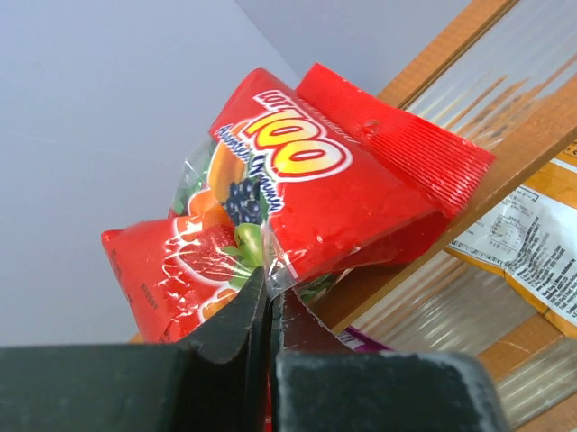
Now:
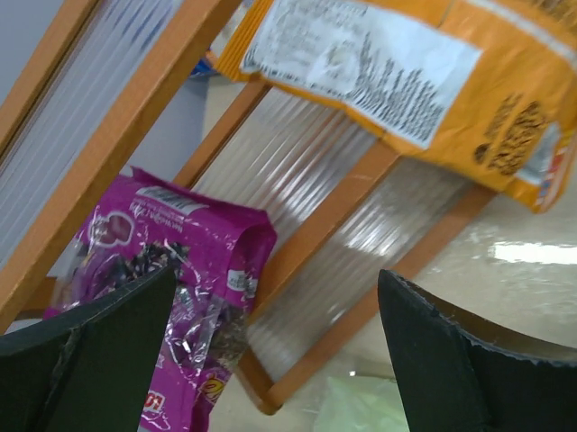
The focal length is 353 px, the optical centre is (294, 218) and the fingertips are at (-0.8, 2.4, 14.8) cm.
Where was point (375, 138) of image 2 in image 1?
[536, 311]
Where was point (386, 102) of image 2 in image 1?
[552, 282]
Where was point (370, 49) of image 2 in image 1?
[538, 231]
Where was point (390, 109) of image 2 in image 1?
[557, 290]
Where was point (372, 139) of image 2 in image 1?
[533, 312]
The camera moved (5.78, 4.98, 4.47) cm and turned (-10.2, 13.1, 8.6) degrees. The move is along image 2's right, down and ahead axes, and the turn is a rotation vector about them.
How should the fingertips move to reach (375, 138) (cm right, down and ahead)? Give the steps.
In image 1: (536, 311)
Lens distortion: small
Without the rotation = (536, 311) rotated by (10.2, -13.1, -8.6) degrees = (433, 213)
Shift in y = 213 - 138 = 75 px
Pixels from centre = 213 - 218 = -5 px
Depth = (focal length * move down - pixels from centre * move ahead) / shift = (353 * 4.98 - (-5) * 4.47) / 75 = (1757.94 - (-22.35)) / 75 = 1780.29 / 75 = 23.7 cm
Right of the camera = (x - centre x) * depth / focal length = (375 - 294) * 23.7 / 353 = 5.4 cm
Down from the camera = (y - centre y) * depth / focal length = (138 - 218) * 23.7 / 353 = -5.4 cm
Offset = (right, down, depth) - fingertips = (5.4, -5.4, 23.7) - (-0.8, 2.4, 14.8) = (6.2, -7.8, 8.9) cm
Between the fingers? no
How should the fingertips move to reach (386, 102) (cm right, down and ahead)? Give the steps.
In image 1: (552, 282)
Lens distortion: small
Without the rotation = (552, 282) rotated by (10.2, -13.1, -8.6) degrees = (444, 186)
Shift in y = 186 - 102 = 84 px
Pixels from centre = 186 - 218 = -32 px
Depth = (focal length * move down - pixels from centre * move ahead) / shift = (353 * 4.98 - (-32) * 4.47) / 84 = (1757.94 - (-143.04)) / 84 = 1900.98 / 84 = 22.6 cm
Right of the camera = (x - centre x) * depth / focal length = (386 - 294) * 22.6 / 353 = 5.9 cm
Down from the camera = (y - centre y) * depth / focal length = (102 - 218) * 22.6 / 353 = -7.4 cm
Offset = (right, down, depth) - fingertips = (5.9, -7.4, 22.6) - (-0.8, 2.4, 14.8) = (6.7, -9.8, 7.8) cm
Between the fingers? no
